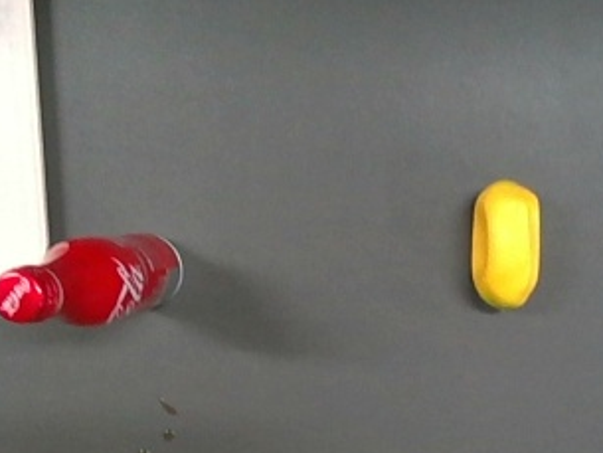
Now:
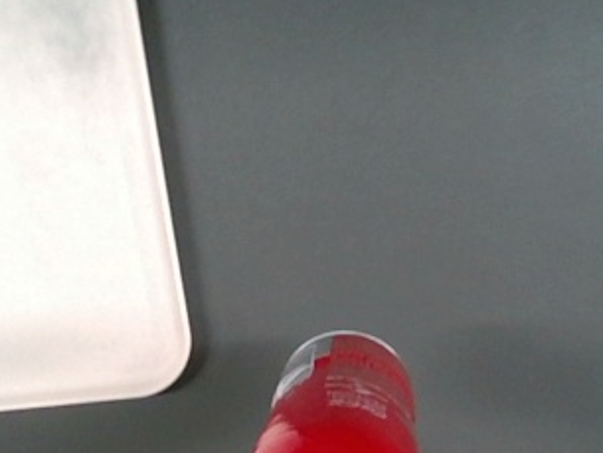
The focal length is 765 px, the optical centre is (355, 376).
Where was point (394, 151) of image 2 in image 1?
[216, 116]
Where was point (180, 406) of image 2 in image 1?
hidden
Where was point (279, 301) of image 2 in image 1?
[121, 225]
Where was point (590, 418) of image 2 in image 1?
[365, 353]
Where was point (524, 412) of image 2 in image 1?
[311, 341]
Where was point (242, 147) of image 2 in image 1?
[102, 102]
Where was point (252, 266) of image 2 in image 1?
[102, 195]
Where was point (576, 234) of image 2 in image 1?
[356, 196]
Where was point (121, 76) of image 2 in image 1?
[18, 40]
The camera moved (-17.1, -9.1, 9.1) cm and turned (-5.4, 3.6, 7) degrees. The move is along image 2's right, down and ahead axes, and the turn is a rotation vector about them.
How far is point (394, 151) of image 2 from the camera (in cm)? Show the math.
Same point in image 1: (216, 116)
Lens distortion: small
Without the rotation = (216, 116) rotated by (5.4, -3.6, -7) degrees = (123, 51)
Shift in x = 123 - 394 = -271 px
Pixels from centre = 123 - 355 = -232 px
Depth = (focal length * move right - pixels from centre * move ahead) / shift = (765 * (-17.1) - (-232) * 9.1) / (-271) = (-13081.5 - (-2111.2)) / (-271) = -10970.3 / (-271) = 40.5 cm
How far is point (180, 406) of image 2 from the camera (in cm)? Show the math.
Same point in image 1: hidden, so can't triangulate
Depth by eye ≈ 43.9 cm
